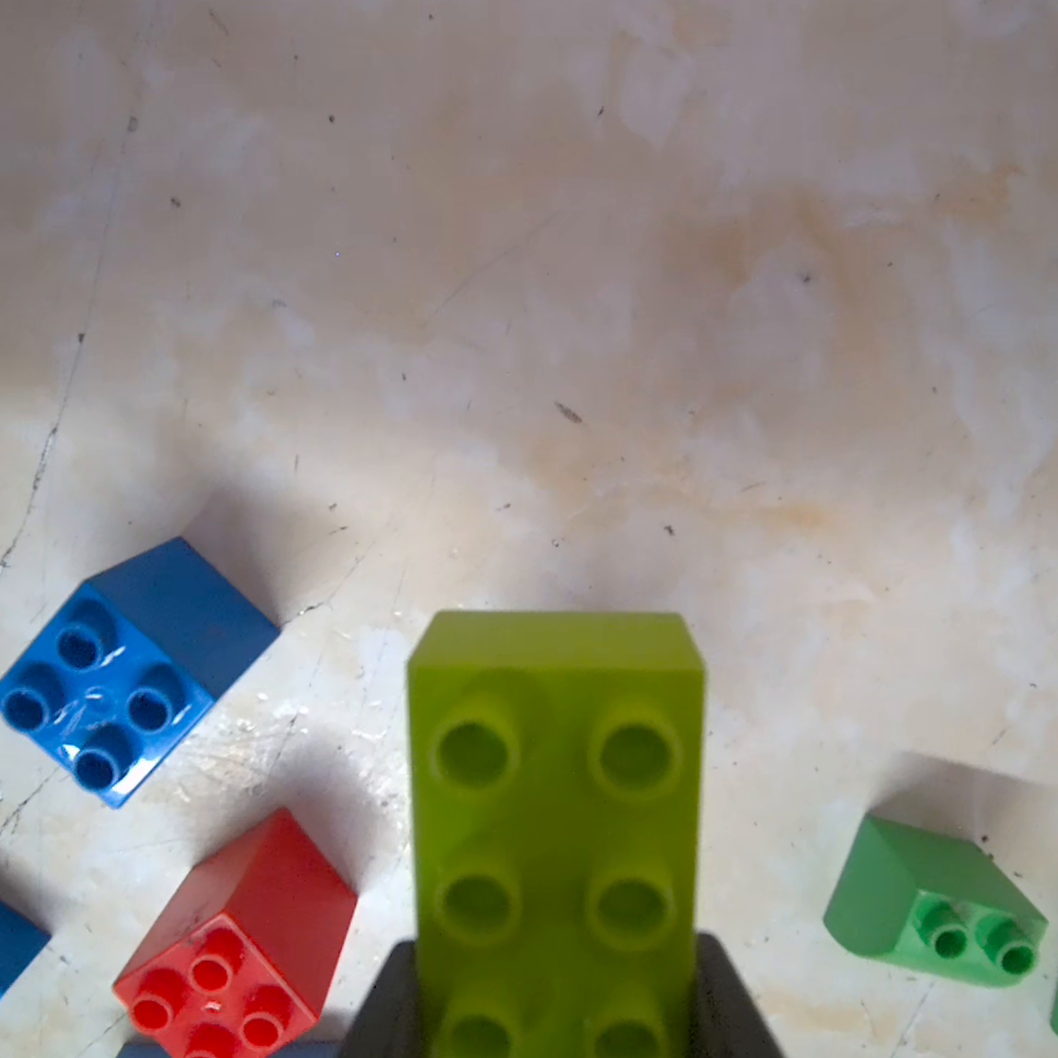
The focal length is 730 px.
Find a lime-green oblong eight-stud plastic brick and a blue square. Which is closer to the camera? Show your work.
Lime-green oblong eight-stud plastic brick: pixel (556, 706), depth ≈ 7.6 cm
Blue square: pixel (155, 633), depth ≈ 13.8 cm
Depths: 7.6 < 13.8
Closer: lime-green oblong eight-stud plastic brick
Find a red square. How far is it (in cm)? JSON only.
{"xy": [228, 975], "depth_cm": 15.0}
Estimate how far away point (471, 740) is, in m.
0.078
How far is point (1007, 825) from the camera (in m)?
0.191
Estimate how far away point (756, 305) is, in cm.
16.1
